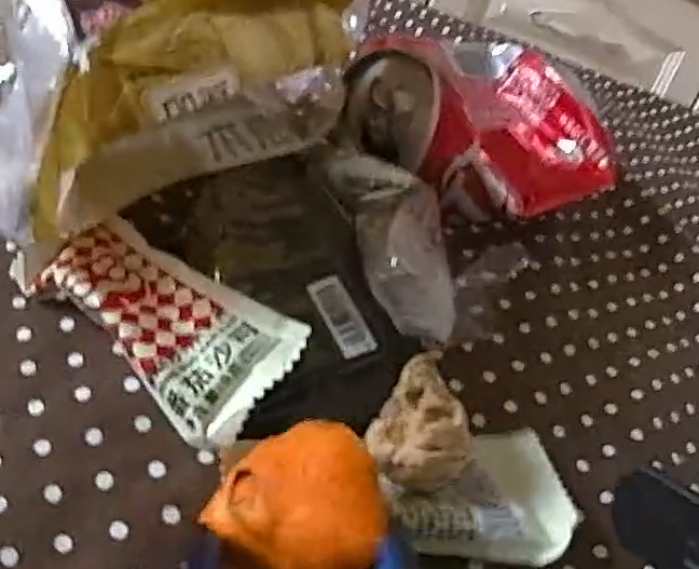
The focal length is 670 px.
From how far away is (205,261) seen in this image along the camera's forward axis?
0.537ft

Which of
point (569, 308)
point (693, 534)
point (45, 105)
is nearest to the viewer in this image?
point (693, 534)

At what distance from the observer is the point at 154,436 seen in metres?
0.141

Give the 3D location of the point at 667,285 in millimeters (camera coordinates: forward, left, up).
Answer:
(248, -129, 3)

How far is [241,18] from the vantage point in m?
0.183

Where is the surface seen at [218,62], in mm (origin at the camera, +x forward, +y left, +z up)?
(182, 36, 65)

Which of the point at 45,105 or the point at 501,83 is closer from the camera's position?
the point at 45,105

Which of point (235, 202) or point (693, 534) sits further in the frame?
point (235, 202)

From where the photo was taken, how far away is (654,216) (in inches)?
10.94

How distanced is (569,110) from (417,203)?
10.5 centimetres

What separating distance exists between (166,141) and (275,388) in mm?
70

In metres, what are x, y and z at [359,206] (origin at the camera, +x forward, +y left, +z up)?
(0.183, -0.003, 0.021)

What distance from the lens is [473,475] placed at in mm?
152

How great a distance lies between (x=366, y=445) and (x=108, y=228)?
0.087 meters

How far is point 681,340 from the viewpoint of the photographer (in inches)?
8.83

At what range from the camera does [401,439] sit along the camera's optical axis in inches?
5.48

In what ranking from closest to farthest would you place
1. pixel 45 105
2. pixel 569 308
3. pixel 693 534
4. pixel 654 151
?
1. pixel 693 534
2. pixel 45 105
3. pixel 569 308
4. pixel 654 151

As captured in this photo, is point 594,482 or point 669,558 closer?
point 669,558

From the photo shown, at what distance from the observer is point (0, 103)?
0.160 m

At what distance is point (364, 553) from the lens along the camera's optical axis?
11.3cm

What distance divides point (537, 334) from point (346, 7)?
12.2cm

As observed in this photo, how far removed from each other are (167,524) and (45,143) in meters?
0.084

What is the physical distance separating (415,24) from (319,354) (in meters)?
0.292
